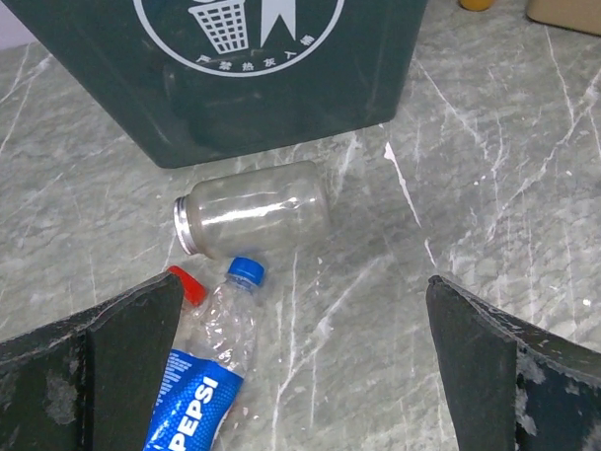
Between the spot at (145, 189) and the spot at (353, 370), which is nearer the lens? the spot at (353, 370)
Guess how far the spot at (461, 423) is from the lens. 11.1 cm
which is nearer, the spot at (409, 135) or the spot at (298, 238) the spot at (298, 238)
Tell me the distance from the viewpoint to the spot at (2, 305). 41.3 cm
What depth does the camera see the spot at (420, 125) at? 44.8 cm
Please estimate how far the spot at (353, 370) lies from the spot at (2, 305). 33.6 cm
